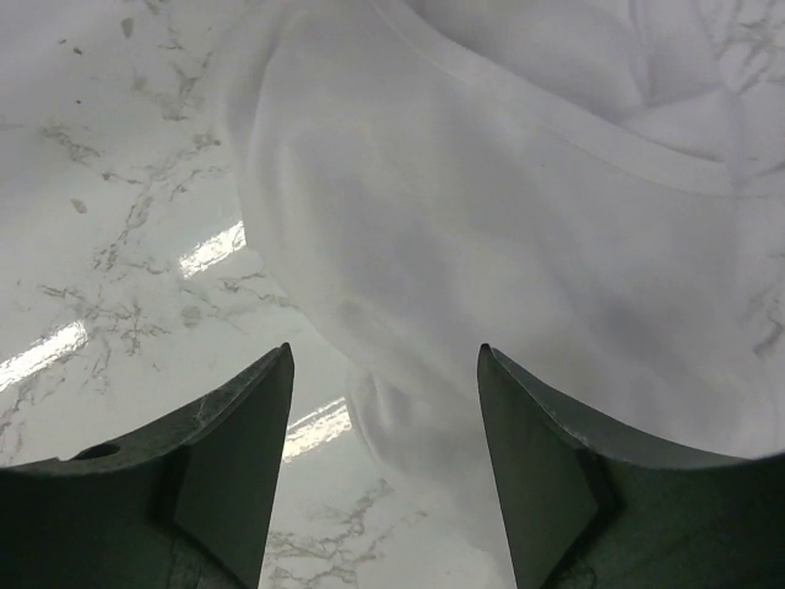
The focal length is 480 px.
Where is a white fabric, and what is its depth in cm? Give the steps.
Location: (510, 174)
Opposite edges: (294, 299), (745, 184)
Size in the image = √((745 - 294)² + (299 - 184)²) = 465 px
Actual size ≈ 23.9 cm
Depth = focal length · actual size / size in the image = 480 · 23.9 / 465 = 24.7 cm
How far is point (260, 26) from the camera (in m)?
0.257
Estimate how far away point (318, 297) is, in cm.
26.4
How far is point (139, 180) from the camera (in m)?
0.272
